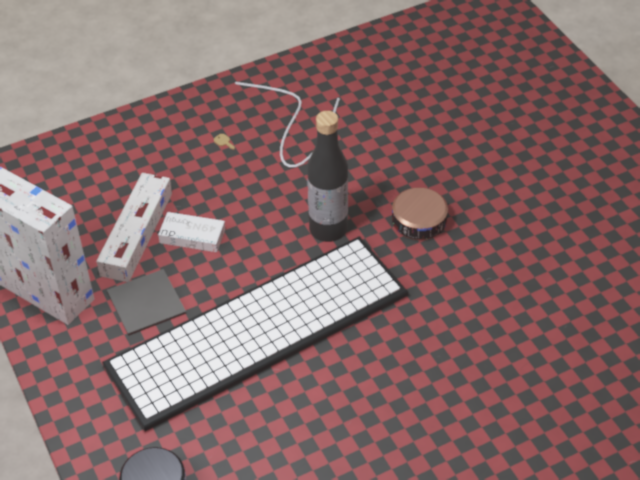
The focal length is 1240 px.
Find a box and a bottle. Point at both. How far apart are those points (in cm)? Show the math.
Box: pixel (134, 227), depth ≈ 187.6 cm
Bottle: pixel (327, 182), depth ≈ 180.2 cm
Gap in the image plane ≈ 29.9 cm
Depth gap = 187.6 − 180.2 = 7.4 cm
Total distance = √(gap in the image plane² + depth gap²) = √(29.9² + 7.4²) = 30.8 cm
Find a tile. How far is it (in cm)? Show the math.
Position in the image: (146, 302)
Opposite edges: (118, 312), (174, 291)
Apparent size = √((174 − 118)² + (312 − 291)²) = 60 px
Physical size ≈ 8.8 cm
Distance from the camera = focal length × physical size / apparent size = 1240 × 8.8 / 60 = 181.9 cm
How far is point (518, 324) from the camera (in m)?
1.792
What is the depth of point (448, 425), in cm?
168.1
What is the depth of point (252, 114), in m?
2.091
